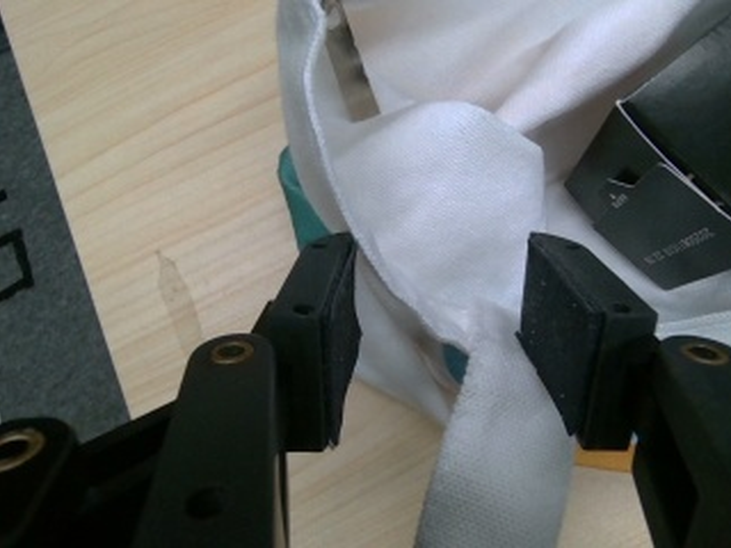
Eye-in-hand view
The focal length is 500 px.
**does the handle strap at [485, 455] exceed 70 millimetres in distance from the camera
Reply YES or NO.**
YES

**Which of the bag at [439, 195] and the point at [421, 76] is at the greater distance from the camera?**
the point at [421, 76]

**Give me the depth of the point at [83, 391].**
approx. 859 millimetres

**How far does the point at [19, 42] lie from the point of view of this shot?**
approx. 231 millimetres

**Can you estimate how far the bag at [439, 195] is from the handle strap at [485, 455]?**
approx. 64 millimetres

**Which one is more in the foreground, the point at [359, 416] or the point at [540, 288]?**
the point at [540, 288]

